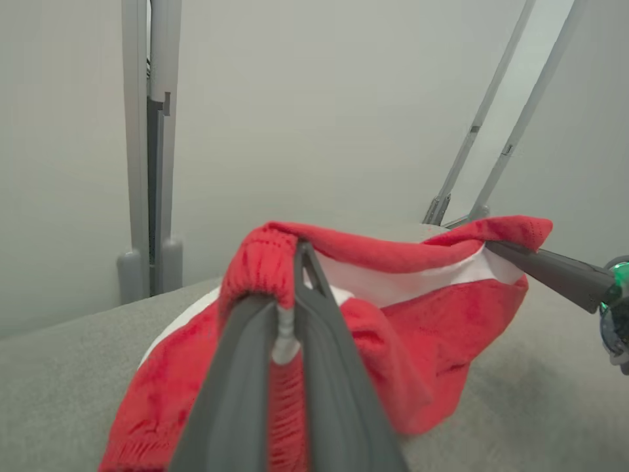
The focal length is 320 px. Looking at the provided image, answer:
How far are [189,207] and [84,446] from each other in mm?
436

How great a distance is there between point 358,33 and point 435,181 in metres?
0.618

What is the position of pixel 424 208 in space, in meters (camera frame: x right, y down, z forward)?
(0.381, -0.095, 1.139)

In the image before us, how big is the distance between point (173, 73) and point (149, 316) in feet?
1.137

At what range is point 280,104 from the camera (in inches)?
22.29

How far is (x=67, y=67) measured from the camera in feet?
1.142

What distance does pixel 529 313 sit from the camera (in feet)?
1.391

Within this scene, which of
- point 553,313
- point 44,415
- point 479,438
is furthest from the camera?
point 553,313

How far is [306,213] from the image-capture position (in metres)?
0.775

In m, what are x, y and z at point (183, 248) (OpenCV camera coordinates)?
(-0.255, 0.025, 0.608)

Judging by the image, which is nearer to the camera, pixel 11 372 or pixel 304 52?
pixel 11 372

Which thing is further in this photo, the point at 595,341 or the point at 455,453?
the point at 595,341

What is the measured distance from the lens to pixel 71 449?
0.176 meters

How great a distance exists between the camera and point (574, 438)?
0.898 feet

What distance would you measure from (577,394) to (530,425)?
89 mm

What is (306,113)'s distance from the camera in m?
0.614

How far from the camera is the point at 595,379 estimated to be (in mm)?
345
